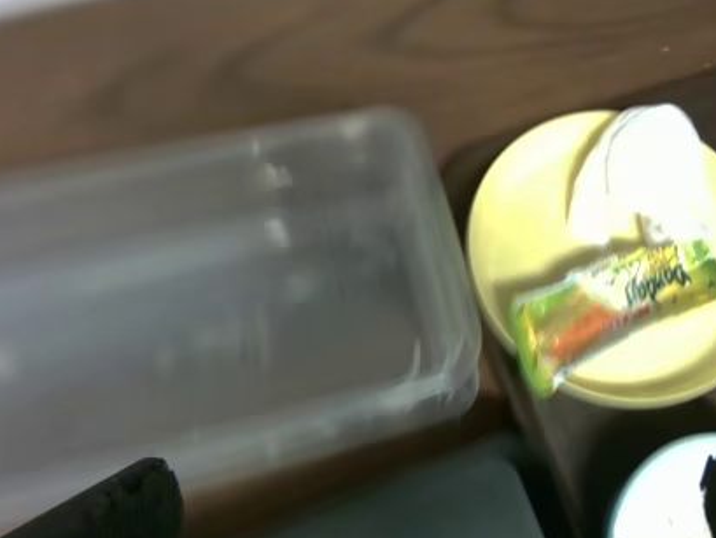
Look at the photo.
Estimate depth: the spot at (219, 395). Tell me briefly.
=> It's 329 millimeters away.
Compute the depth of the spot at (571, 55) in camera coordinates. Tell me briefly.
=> 393 millimeters.
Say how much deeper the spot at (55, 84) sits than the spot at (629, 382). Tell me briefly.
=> by 104 millimeters
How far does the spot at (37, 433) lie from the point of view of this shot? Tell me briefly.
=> Looks like 331 millimeters.
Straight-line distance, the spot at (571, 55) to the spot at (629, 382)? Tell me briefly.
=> Best guess: 235 millimeters.
